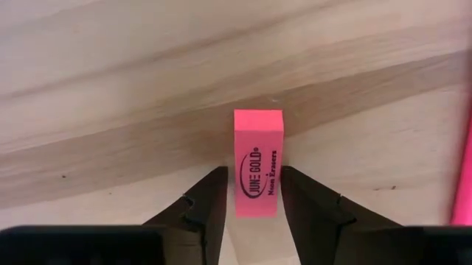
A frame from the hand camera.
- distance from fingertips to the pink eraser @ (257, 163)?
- About 0.011 metres
